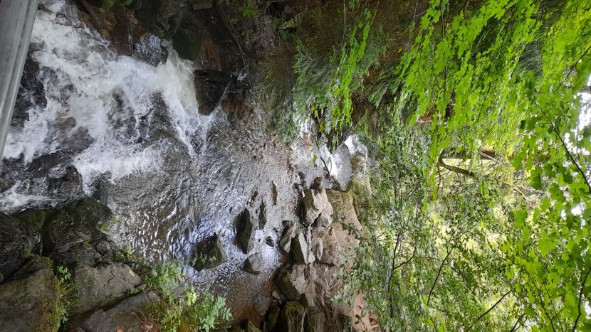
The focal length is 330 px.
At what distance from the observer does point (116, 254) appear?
167 inches

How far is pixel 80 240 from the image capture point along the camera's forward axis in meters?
3.85

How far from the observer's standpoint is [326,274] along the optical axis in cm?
681

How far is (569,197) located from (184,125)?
16.2ft

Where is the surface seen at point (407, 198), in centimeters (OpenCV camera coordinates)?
(168, 49, 492)

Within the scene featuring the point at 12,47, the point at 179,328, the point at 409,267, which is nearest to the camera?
the point at 12,47

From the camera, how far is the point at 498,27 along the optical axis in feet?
13.1

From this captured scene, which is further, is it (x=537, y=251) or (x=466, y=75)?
(x=537, y=251)

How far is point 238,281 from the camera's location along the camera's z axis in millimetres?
5641

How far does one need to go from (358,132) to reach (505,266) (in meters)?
4.38

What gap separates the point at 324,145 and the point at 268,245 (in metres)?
3.28

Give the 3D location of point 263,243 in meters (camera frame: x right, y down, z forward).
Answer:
(-0.61, 1.47, 6.21)

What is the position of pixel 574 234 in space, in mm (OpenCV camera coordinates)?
(2509, 620, 2943)

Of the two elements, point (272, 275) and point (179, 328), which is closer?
point (179, 328)

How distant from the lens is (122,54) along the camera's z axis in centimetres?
458

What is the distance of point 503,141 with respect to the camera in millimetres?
5199

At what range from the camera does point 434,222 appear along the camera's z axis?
21.6ft

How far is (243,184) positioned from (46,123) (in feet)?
10.1

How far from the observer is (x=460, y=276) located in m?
5.07

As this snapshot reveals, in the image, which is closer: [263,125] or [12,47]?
[12,47]

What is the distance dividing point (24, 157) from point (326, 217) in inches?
216

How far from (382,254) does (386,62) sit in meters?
3.12

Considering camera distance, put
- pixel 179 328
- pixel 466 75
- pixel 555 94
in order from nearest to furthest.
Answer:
pixel 555 94
pixel 466 75
pixel 179 328
